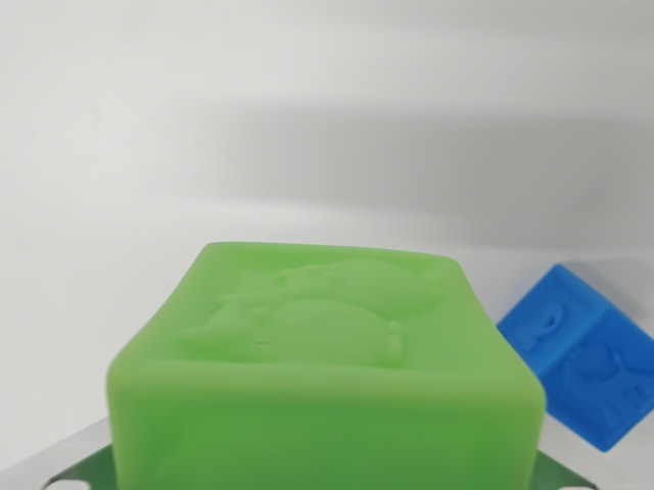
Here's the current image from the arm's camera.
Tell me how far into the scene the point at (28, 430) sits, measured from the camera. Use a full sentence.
The camera's distance to the point at (28, 430) comes out to 0.293 m.
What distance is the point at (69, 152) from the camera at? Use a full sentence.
The distance from the camera to the point at (69, 152) is 0.247 m.
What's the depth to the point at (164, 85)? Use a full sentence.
The estimated depth of the point at (164, 85) from the camera is 0.237 m.
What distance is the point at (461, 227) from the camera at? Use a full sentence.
Measured from the camera, the point at (461, 227) is 0.257 m away.
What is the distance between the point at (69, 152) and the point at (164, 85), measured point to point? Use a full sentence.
The point at (69, 152) and the point at (164, 85) sit about 0.056 m from each other.
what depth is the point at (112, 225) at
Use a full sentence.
In this image, the depth of the point at (112, 225) is roughly 0.257 m.
